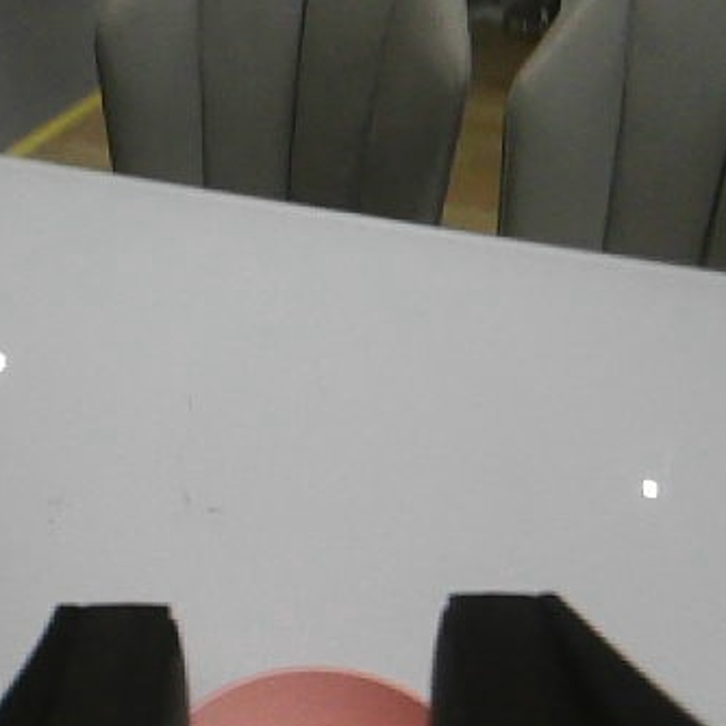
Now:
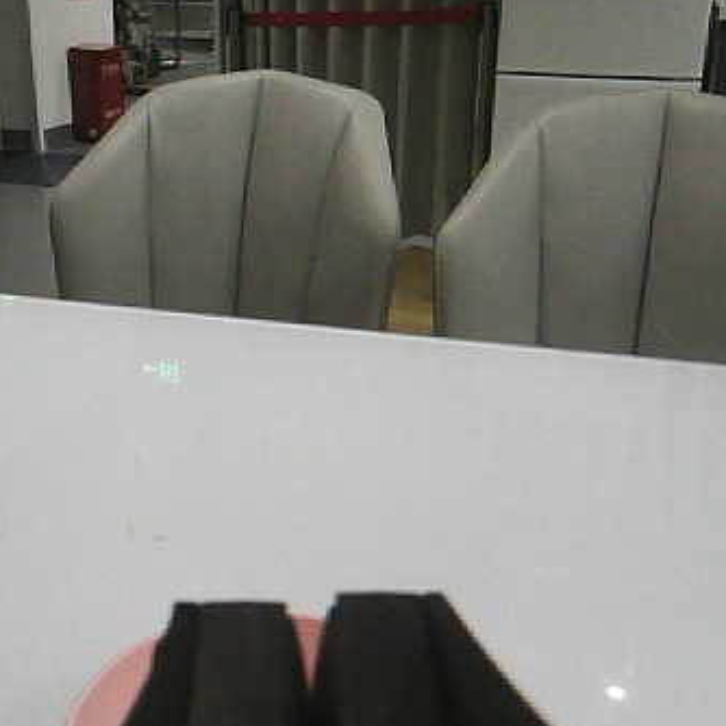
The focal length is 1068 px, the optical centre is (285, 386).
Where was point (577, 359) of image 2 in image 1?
[651, 272]
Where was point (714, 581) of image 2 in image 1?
out of view
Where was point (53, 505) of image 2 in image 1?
[108, 459]
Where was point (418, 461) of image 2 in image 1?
[477, 412]
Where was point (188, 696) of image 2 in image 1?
on the gripper
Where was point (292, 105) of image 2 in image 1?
out of view
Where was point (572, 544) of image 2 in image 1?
[631, 530]
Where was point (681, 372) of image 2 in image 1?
out of view
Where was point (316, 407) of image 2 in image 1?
[373, 333]
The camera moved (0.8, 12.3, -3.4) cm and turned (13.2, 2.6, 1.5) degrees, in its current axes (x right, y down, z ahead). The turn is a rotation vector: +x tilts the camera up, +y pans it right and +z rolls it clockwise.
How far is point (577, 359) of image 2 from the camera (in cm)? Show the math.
In image 1: (651, 272)
Lens distortion: small
With the camera's turn undone = (651, 272) rotated by (-13.2, -2.6, -1.5) degrees = (598, 510)
Shift in y = 510 − 359 = 151 px
Pixels from centre = 510 − 386 = 124 px
Depth = (focal length × move down − pixels from centre × move ahead) ÷ shift = (1068 × 12.3 − 124 × (-3.4)) ÷ 151 = (13136.4 − (-421.6)) ÷ 151 = 13558 ÷ 151 = 89.8 cm
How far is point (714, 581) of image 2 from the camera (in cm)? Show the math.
In image 1: out of view, so can't triangulate
Depth by eye ≈ 57.2 cm
